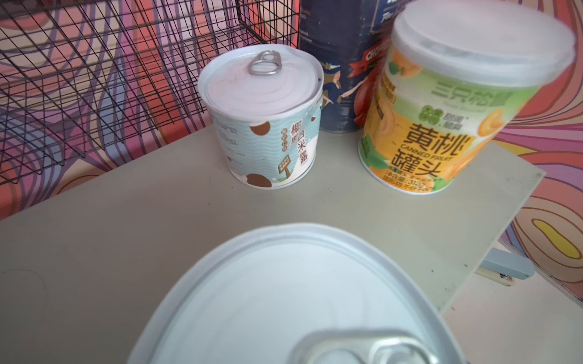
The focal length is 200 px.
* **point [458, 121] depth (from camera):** 10.0 cm.
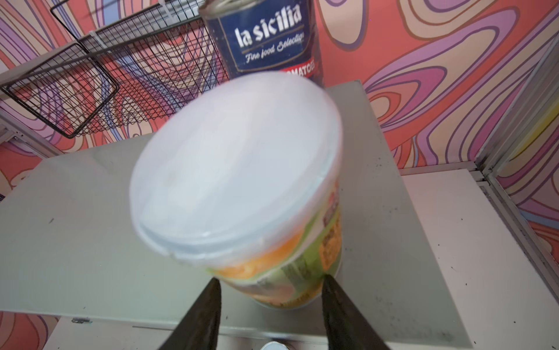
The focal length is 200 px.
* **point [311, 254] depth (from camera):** 6.9 cm.
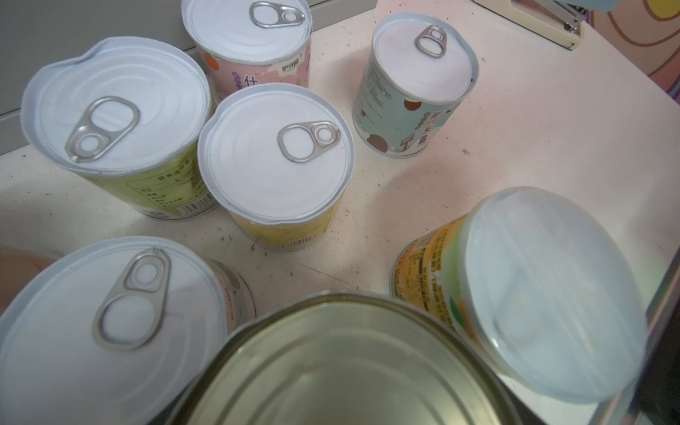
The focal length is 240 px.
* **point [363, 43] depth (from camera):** 24.0 cm.
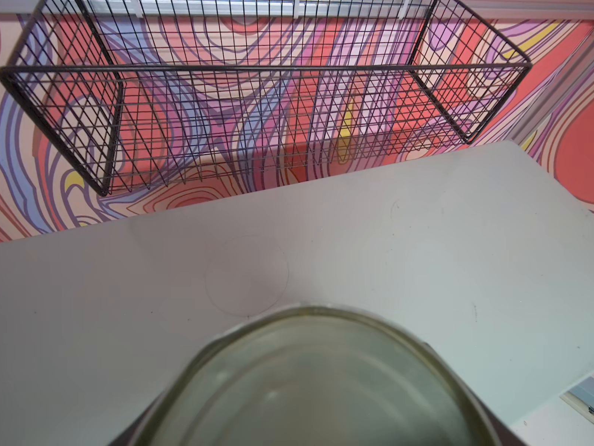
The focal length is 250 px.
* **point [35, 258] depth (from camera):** 18.8 cm.
